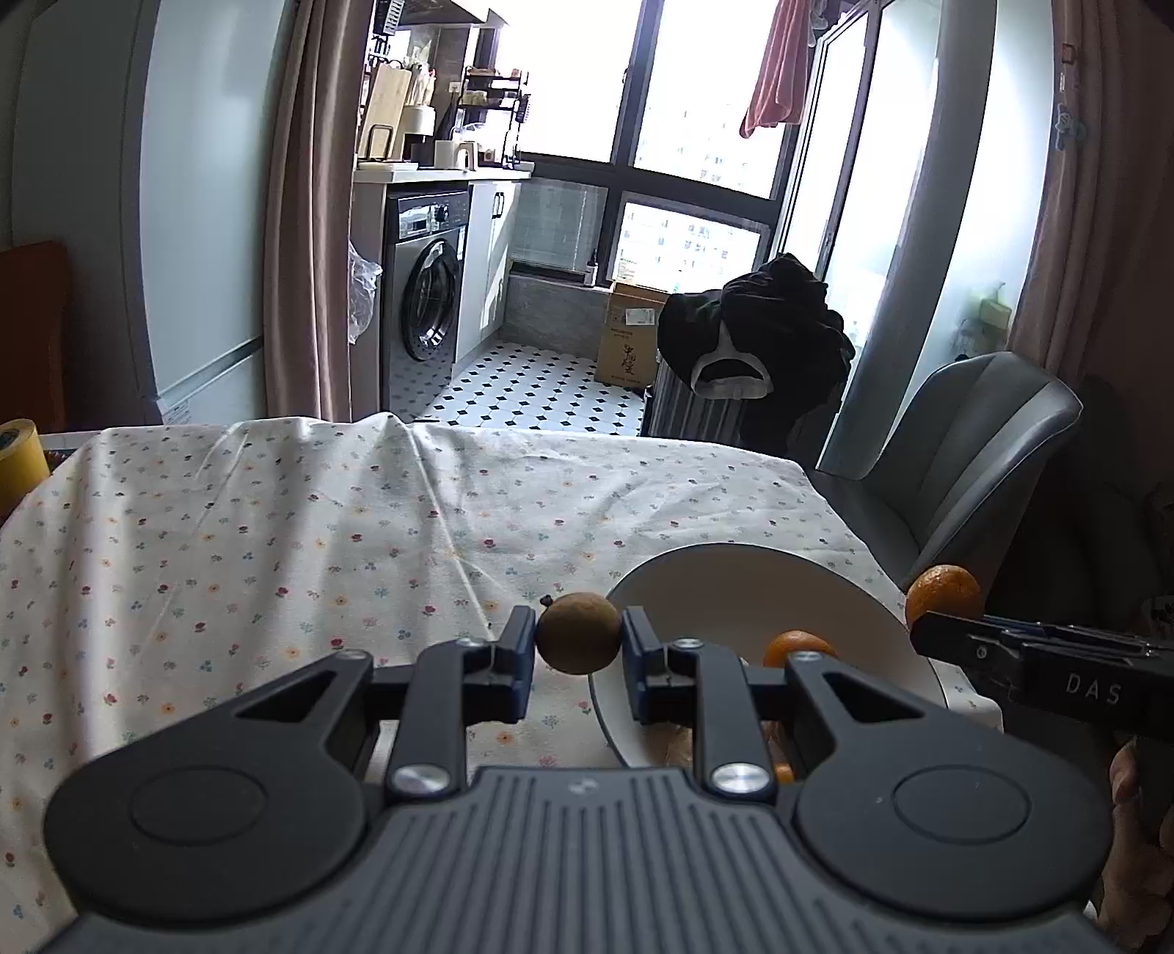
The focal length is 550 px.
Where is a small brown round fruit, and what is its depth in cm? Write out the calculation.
Pixel: (577, 637)
Opposite edges: (578, 593), (578, 674)
Span in pixels = 674 − 593 = 81 px
Physical span ≈ 2.2 cm
Depth = focal length × physical span / span in pixels = 550 × 2.2 / 81 = 14.9 cm
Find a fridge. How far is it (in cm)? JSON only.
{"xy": [169, 230], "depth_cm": 62.5}
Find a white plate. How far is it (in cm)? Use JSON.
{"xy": [731, 594], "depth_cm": 31.8}
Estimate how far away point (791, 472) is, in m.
0.515
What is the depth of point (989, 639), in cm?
15.4
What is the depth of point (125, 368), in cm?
67.2
